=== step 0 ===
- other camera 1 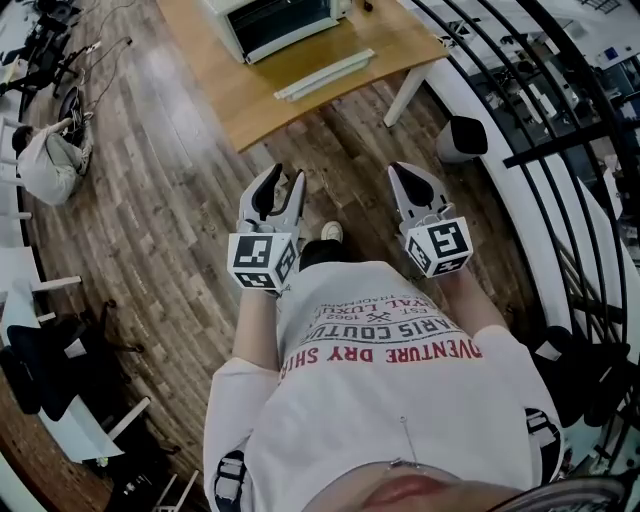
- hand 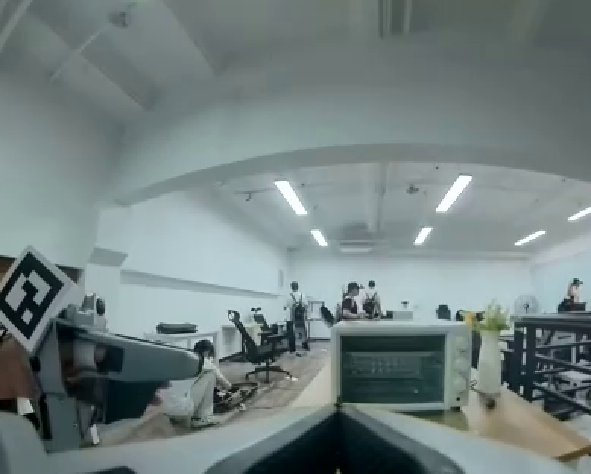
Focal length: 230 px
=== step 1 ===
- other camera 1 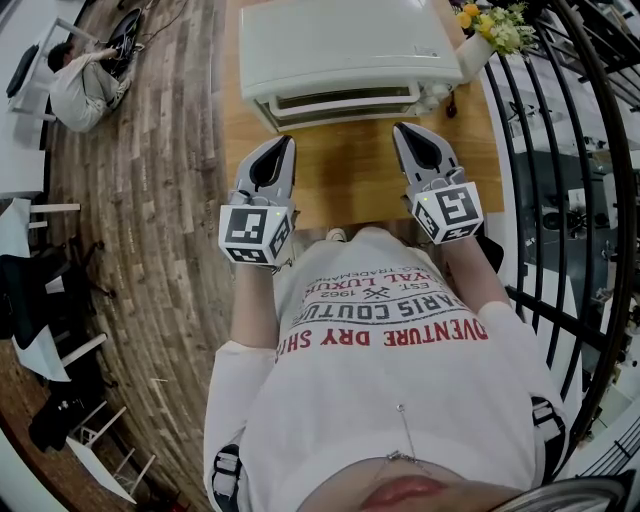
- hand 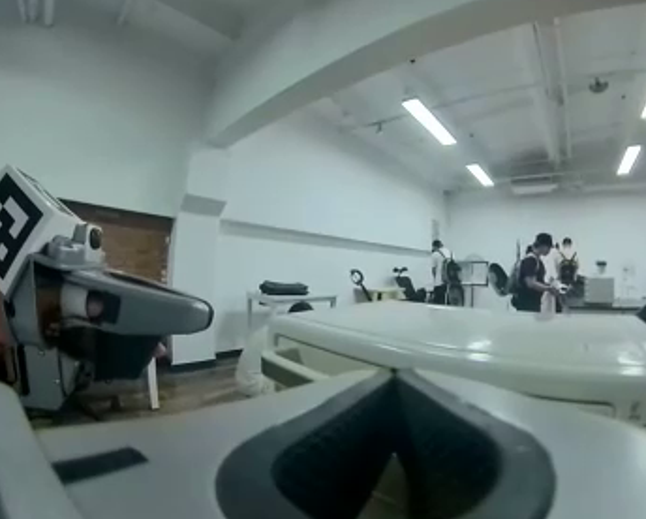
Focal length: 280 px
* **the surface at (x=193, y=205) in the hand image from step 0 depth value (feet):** 11.8
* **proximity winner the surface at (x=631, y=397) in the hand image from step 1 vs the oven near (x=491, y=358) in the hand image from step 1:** surface at (x=631, y=397) in the hand image from step 1
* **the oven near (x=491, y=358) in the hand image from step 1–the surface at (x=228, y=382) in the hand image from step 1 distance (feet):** 9.0
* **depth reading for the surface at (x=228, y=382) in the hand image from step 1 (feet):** 8.3
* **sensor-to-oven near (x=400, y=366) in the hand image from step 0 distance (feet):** 1.8
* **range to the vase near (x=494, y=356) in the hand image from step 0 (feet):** 1.7
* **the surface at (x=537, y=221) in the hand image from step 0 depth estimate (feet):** 11.8
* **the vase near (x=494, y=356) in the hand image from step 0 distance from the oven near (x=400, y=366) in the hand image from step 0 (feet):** 1.2
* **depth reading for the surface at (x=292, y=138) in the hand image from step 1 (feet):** 10.9
